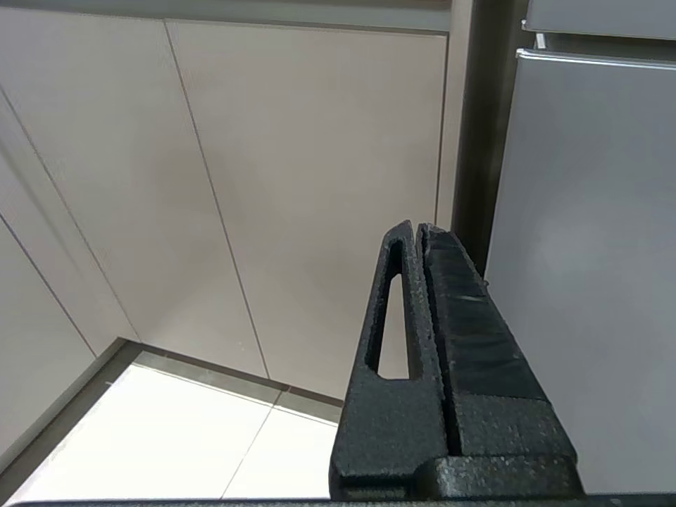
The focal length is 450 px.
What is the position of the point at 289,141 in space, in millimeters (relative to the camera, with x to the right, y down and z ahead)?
(-60, -138, 570)

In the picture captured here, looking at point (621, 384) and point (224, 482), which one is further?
point (224, 482)

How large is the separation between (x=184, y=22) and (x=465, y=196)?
0.377 meters

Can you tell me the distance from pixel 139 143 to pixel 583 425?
2.333 ft

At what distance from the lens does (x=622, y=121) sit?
328 mm

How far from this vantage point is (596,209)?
1.245 feet

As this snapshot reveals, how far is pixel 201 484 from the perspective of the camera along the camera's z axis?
2.947ft

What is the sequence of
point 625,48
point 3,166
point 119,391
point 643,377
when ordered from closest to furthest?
point 625,48 → point 643,377 → point 3,166 → point 119,391

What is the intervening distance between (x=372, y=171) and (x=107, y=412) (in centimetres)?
86.4

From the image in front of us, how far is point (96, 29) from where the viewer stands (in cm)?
58.3

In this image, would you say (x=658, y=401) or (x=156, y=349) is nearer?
(x=658, y=401)

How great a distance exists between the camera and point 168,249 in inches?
31.35

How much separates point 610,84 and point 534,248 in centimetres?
16.5

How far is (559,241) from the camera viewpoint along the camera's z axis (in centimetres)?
41.4

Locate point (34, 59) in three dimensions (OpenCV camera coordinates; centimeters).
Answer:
(-41.1, -26.4, 66.1)

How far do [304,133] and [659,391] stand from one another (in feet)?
1.645

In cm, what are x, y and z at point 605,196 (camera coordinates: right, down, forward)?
(22.9, -4.9, 37.0)

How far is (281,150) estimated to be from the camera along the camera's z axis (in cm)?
58.2

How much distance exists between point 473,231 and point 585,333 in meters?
0.185

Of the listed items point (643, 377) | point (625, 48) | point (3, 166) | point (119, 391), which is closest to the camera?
point (625, 48)

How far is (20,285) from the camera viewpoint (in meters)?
0.851

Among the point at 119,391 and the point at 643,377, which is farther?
the point at 119,391

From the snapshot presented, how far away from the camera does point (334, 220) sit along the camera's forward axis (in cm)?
62.2
